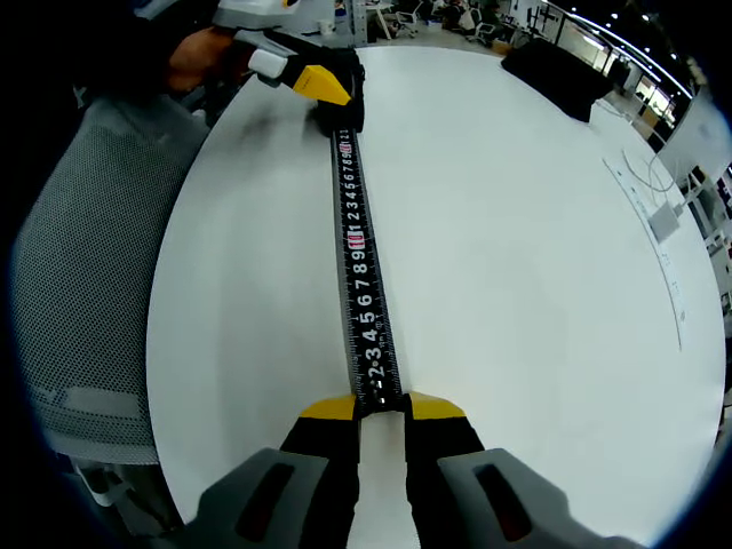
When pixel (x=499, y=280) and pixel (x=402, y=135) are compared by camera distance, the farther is pixel (x=402, y=135).
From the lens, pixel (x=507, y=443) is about 10.9cm away.
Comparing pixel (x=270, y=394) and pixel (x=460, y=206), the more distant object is pixel (x=460, y=206).
